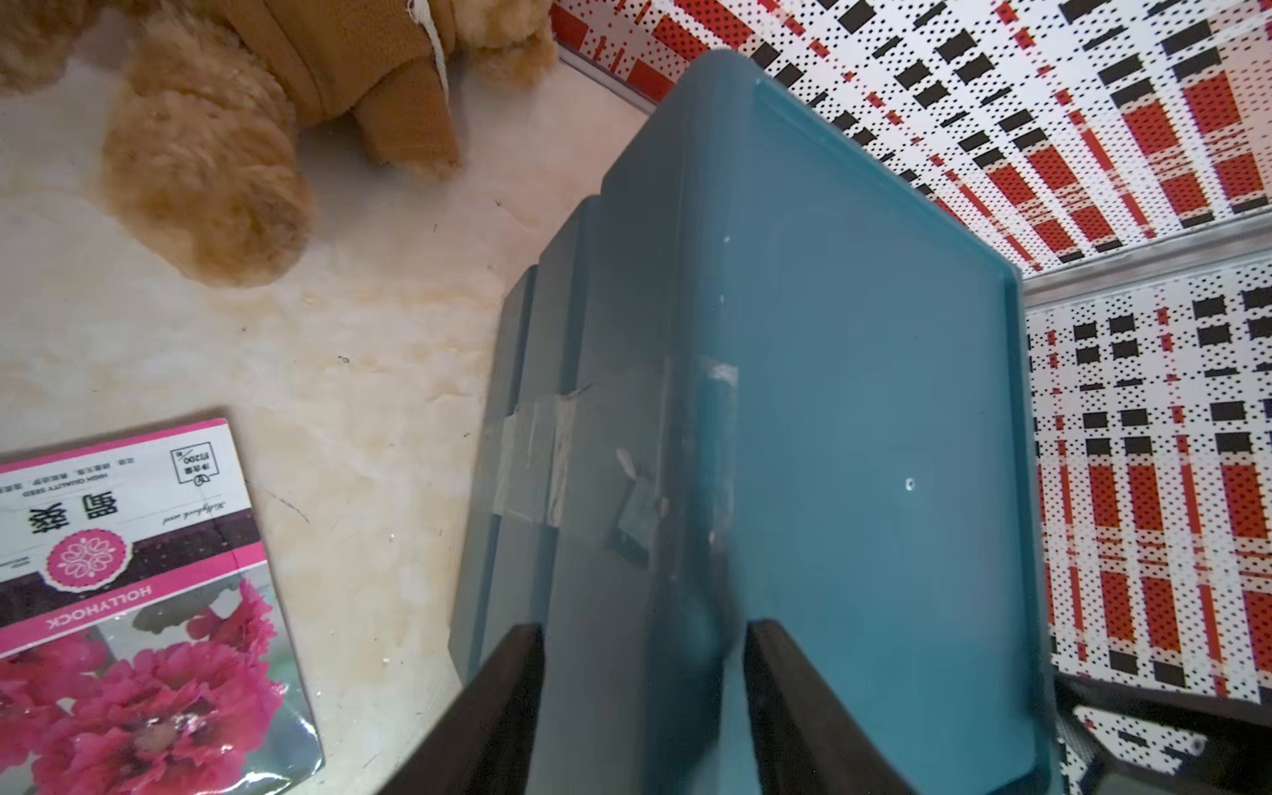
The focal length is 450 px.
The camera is 297 millimeters above the table.
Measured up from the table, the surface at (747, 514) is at 217 millimeters.
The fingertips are 211 millimeters off the table.
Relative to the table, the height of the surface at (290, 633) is 0 millimeters.
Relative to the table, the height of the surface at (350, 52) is 58 millimeters.
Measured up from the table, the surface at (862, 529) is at 217 millimeters.
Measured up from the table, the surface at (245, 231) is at 79 millimeters.
